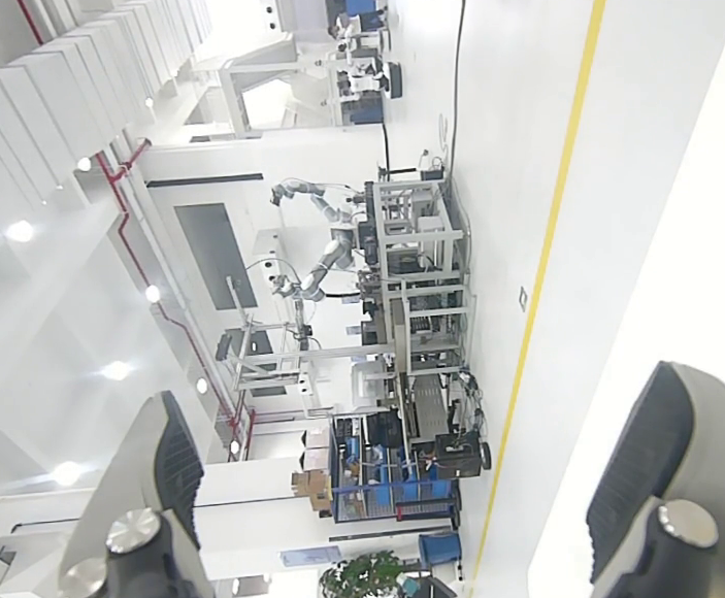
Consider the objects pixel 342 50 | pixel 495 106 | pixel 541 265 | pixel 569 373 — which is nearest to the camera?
pixel 569 373

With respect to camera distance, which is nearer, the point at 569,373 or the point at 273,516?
the point at 569,373

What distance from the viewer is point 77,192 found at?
17.705 feet

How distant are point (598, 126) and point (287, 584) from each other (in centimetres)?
713.2

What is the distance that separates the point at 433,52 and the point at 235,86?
283.8 cm

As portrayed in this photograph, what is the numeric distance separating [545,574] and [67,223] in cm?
577.1

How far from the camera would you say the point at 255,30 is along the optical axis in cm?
662.1

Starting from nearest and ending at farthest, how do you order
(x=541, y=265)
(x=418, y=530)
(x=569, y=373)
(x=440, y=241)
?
(x=569, y=373), (x=541, y=265), (x=440, y=241), (x=418, y=530)

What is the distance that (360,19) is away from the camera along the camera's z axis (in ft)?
20.23

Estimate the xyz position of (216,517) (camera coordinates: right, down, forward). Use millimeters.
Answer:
(-1963, 2979, 6015)

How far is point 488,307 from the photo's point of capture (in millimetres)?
3642

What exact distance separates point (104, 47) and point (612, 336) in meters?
5.42

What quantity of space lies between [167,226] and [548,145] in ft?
18.48

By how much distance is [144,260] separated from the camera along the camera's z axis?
6.36 m

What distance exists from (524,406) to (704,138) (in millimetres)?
2785

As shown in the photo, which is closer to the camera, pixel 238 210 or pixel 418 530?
pixel 418 530

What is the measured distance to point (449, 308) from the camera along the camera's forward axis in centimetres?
414.3

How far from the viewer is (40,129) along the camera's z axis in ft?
14.10

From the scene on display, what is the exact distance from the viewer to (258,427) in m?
7.10

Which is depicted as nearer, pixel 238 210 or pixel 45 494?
pixel 45 494

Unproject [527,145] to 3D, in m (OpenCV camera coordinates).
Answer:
(0.923, -0.822, 2.595)

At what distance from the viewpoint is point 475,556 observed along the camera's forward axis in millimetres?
4474

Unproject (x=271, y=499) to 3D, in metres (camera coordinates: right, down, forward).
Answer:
(-1.225, 2.775, 6.069)
